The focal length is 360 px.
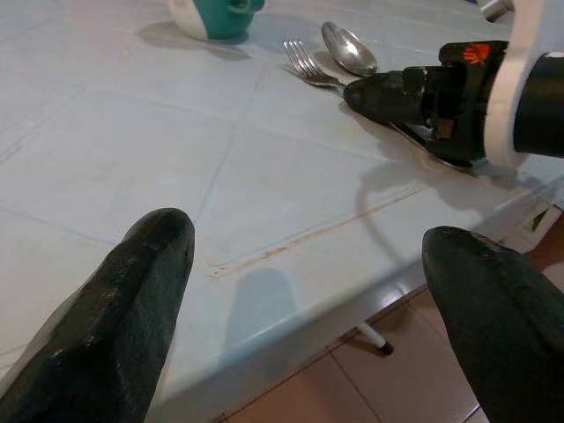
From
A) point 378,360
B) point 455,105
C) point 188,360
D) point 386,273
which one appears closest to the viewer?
point 188,360

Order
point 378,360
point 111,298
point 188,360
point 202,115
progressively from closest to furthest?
point 111,298, point 188,360, point 202,115, point 378,360

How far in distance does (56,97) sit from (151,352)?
0.744ft

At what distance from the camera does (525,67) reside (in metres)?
0.159

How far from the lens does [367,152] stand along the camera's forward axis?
0.701 ft

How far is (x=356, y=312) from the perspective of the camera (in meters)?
0.155

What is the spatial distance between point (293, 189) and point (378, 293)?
0.213 feet

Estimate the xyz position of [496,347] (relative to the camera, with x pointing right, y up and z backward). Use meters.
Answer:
(0.040, -0.027, -0.069)

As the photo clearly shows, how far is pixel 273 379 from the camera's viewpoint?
0.474ft

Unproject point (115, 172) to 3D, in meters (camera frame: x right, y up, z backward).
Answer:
(-0.087, 0.019, -0.180)

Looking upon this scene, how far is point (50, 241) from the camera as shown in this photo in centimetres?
14.5

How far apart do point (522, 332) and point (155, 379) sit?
0.236 ft

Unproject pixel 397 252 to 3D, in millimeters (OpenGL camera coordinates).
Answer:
(49, -19, -160)

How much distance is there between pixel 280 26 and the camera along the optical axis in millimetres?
370

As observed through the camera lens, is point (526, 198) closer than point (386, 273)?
No

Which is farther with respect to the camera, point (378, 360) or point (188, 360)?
point (378, 360)

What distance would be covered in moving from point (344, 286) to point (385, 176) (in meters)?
0.080

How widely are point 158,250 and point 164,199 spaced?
0.099m

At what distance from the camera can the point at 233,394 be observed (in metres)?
0.131

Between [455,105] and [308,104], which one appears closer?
[455,105]

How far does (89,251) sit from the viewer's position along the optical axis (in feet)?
0.471

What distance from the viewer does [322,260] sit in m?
0.152
